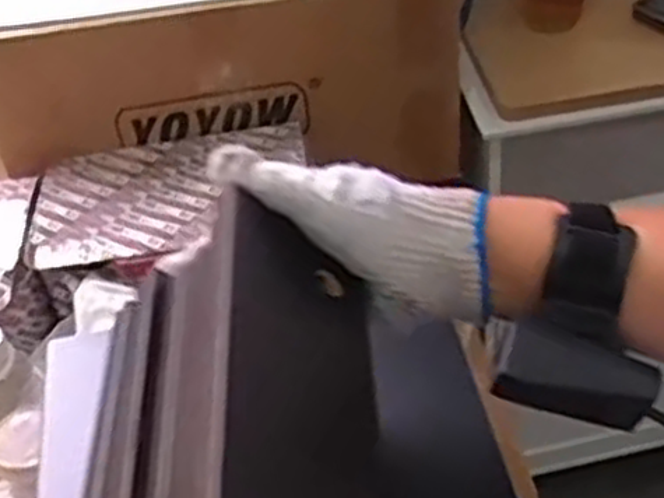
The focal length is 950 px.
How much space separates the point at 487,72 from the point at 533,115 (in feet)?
0.306

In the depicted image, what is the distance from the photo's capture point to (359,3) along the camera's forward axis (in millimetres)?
826

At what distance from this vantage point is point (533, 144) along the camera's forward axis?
1104mm

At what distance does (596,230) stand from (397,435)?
0.781 feet

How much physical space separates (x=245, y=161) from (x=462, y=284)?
0.378 feet

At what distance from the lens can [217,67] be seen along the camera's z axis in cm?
86.5

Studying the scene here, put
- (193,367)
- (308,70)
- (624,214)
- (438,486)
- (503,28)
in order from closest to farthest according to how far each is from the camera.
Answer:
(193,367)
(624,214)
(438,486)
(308,70)
(503,28)

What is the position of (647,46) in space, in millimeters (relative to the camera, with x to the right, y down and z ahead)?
(340, -218, 985)

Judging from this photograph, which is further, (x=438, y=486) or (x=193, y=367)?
(x=438, y=486)

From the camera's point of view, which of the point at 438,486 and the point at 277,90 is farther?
the point at 277,90

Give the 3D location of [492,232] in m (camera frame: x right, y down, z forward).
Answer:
(0.076, -0.008, 0.440)

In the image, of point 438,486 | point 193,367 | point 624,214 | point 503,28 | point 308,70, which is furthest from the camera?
point 503,28

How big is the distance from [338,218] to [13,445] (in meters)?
0.368

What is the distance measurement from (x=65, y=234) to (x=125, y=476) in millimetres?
434

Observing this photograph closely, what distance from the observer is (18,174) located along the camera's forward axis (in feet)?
2.879

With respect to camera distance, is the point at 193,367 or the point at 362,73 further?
the point at 362,73

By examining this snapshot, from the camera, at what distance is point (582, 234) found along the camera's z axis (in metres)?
0.414

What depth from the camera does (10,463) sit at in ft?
2.202

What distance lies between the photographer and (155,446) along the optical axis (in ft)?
1.259

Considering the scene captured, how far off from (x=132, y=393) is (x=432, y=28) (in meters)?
0.551

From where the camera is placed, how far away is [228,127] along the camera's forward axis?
3.007 ft

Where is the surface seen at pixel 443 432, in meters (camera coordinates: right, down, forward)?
(0.071, 0.115, 0.598)

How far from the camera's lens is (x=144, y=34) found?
83.5cm
